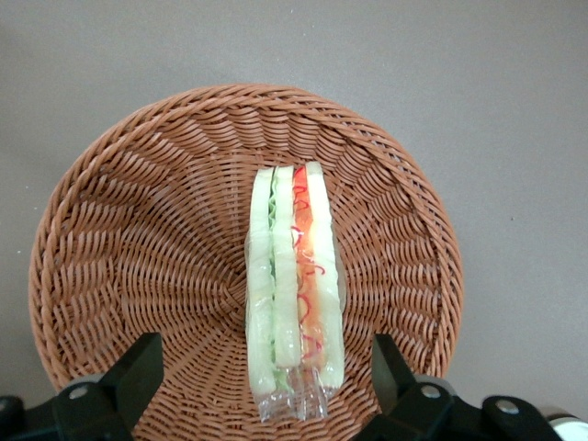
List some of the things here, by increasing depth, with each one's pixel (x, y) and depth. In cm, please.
1. wrapped sandwich: [295, 302], 18.6 cm
2. brown wicker basket: [145, 231], 27.2 cm

